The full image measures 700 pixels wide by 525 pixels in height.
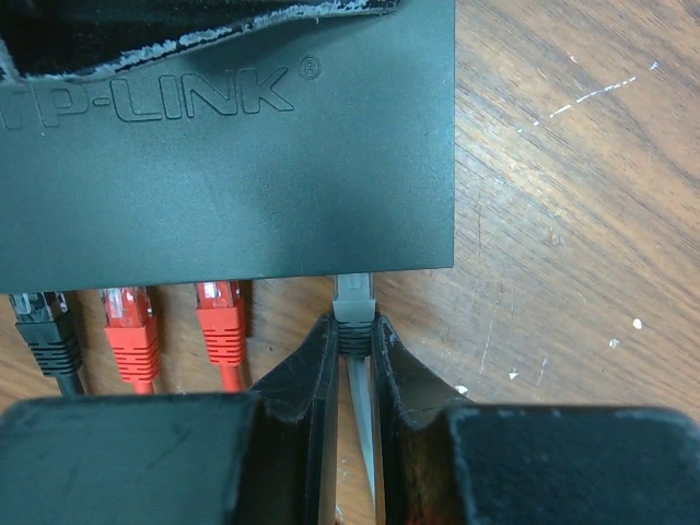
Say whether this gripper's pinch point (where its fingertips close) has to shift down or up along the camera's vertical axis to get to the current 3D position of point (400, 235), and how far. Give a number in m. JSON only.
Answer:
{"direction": "up", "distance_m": 0.027}

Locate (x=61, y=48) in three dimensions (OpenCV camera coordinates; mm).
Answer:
(-45, -34, 65)

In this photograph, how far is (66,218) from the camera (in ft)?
0.38

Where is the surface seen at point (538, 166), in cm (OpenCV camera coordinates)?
(5.7, -3.3, 13.7)

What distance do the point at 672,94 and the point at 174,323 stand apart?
0.587 ft

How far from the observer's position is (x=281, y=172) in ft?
0.37

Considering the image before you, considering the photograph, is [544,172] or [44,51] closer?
[44,51]

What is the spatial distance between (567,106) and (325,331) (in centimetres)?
10.1

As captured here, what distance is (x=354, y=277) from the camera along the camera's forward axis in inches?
5.12

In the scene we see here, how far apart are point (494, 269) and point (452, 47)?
0.241ft

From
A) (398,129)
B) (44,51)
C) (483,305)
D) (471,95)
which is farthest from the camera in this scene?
(483,305)

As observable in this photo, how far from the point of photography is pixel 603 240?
14.5 centimetres

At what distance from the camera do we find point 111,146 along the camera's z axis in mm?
109

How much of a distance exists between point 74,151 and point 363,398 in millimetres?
115

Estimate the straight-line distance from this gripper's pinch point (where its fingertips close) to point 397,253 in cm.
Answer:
3.9

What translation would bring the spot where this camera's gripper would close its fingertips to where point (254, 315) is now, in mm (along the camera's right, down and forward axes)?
(-35, -2, 3)

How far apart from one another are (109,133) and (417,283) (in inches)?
3.97

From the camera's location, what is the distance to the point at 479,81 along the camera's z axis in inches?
5.07

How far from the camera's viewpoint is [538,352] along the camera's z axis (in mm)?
158

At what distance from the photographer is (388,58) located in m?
0.10

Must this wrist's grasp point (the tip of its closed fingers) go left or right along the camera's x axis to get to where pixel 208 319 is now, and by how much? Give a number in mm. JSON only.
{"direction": "left", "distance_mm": 46}

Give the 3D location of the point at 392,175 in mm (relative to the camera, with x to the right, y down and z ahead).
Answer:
(9, -25, 113)

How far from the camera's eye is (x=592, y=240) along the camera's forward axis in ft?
0.47

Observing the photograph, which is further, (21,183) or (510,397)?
(510,397)

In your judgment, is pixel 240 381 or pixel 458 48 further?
pixel 240 381

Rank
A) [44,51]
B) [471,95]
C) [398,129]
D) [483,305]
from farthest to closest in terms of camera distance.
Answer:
[483,305]
[471,95]
[398,129]
[44,51]

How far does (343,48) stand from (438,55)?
2.3 centimetres
